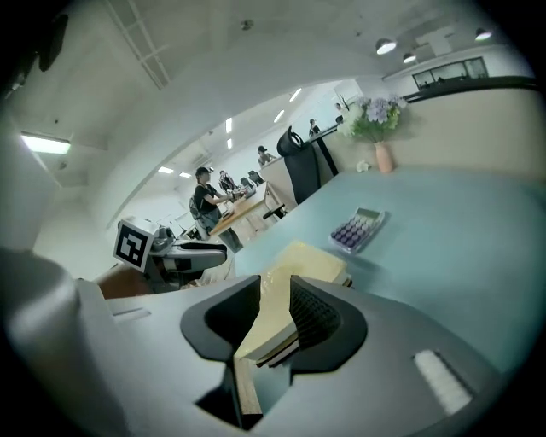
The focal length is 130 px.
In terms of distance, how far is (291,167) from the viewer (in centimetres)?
102.1

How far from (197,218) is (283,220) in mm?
1612

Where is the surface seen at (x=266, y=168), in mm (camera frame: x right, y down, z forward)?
(-114, -665, 1903)

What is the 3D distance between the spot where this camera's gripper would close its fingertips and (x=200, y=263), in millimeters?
142

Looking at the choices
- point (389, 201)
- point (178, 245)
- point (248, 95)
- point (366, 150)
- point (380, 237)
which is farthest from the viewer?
point (248, 95)

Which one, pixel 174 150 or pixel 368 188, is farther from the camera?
pixel 174 150

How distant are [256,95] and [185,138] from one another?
1548 mm

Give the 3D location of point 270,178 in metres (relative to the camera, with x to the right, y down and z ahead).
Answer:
(-0.051, -0.534, 2.023)

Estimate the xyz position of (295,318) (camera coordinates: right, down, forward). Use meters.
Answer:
(0.018, 0.088, 0.087)

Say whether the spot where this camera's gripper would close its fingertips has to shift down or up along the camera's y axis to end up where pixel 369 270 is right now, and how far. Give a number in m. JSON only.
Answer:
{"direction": "down", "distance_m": 0.068}

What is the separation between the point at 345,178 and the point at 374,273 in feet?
1.720

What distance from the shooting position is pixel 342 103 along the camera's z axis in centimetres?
311.3

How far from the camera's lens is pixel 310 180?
2.602ft

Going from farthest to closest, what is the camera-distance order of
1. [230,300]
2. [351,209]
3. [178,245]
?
[351,209]
[178,245]
[230,300]

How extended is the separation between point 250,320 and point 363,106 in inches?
24.12

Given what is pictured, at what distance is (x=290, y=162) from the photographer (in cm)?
99.7

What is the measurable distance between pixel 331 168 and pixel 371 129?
0.435 m

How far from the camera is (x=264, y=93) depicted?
1986 millimetres

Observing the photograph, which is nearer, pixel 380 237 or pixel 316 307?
pixel 316 307

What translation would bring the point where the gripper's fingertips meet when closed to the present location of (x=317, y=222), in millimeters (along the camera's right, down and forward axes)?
(167, -15, 347)

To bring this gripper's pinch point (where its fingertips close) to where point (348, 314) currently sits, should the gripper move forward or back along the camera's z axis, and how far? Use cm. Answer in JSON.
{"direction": "back", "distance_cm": 5.8}

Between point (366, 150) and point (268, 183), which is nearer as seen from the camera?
point (366, 150)

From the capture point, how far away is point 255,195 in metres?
1.761

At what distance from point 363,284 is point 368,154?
0.588 m

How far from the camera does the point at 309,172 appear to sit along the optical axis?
0.781 metres

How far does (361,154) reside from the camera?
0.545m

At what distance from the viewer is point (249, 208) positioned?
51.68 inches
